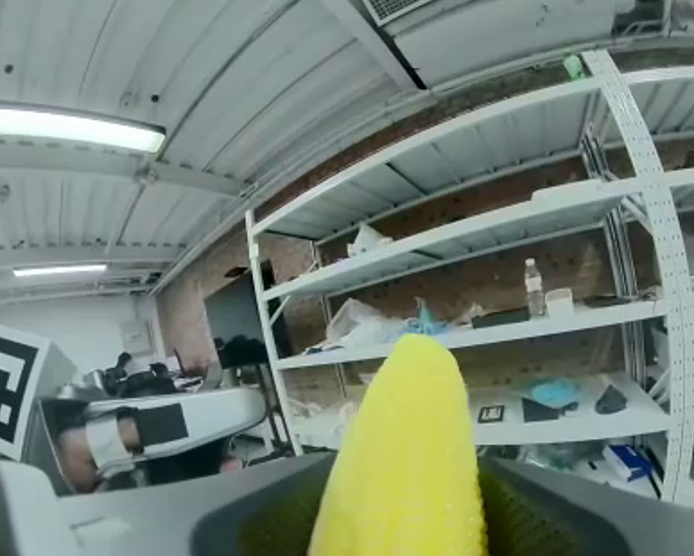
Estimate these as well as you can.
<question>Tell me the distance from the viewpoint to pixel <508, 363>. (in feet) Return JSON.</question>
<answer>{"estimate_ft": 4.3}</answer>
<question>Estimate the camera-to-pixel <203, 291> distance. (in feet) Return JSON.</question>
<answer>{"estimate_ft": 11.8}</answer>
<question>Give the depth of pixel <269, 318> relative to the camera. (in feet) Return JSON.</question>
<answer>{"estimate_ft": 5.8}</answer>
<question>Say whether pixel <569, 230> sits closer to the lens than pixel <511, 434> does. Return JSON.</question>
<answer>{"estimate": false}</answer>
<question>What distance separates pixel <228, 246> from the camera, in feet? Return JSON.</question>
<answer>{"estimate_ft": 10.4}</answer>
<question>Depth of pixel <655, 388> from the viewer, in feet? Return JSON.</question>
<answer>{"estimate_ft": 1.9}</answer>
